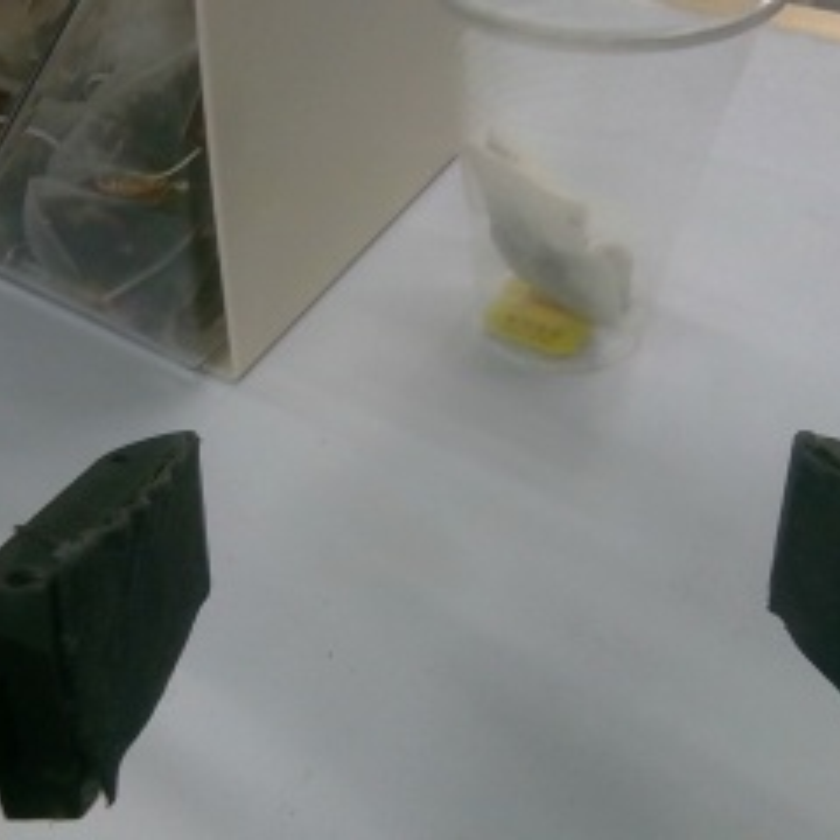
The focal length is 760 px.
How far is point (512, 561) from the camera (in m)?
0.18
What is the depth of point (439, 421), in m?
0.20
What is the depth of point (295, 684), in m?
0.16
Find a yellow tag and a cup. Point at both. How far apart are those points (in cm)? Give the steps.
Yellow tag: at (537, 320), depth ≈ 19.6 cm
Cup: at (589, 166), depth ≈ 15.0 cm
Difference across the image ≈ 2.5 cm
Depth difference = 19.6 - 15.0 = 4.6 cm
Total distance = √(difference across the image² + depth difference²) = √(2.5² + 4.6²) = 5.2 cm
